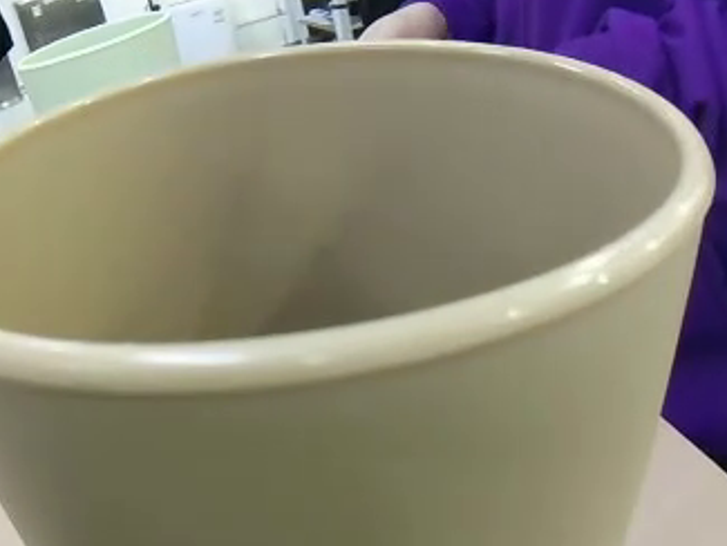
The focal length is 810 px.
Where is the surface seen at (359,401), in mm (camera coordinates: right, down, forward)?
(0, 9, 54)

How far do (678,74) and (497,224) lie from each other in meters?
0.339

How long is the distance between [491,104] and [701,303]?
429mm

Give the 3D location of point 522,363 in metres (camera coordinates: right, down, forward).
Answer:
(0.011, 0.006, 0.056)

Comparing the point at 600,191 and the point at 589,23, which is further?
the point at 589,23

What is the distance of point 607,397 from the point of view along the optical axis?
0.062 metres

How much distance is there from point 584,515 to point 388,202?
0.199 feet

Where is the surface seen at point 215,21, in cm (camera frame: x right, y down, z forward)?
(-74.7, -131.0, 401.5)

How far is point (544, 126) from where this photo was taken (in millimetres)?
99

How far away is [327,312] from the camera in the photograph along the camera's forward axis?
12.6cm

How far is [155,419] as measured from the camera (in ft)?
0.178

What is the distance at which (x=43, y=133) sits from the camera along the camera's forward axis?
0.098 m

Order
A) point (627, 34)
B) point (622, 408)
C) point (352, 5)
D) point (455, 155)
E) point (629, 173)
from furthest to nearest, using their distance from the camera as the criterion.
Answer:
1. point (352, 5)
2. point (627, 34)
3. point (455, 155)
4. point (629, 173)
5. point (622, 408)

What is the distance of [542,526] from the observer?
6.5 centimetres

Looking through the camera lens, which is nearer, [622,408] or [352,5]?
[622,408]

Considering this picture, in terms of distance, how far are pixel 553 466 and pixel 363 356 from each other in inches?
0.79

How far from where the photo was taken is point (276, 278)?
0.123 meters

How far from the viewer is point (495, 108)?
104 millimetres

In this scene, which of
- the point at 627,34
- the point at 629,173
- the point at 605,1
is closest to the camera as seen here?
the point at 629,173

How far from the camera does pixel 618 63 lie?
411mm

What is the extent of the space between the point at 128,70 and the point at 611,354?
0.365 m

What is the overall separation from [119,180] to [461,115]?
47 millimetres

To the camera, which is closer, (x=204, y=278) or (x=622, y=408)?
(x=622, y=408)
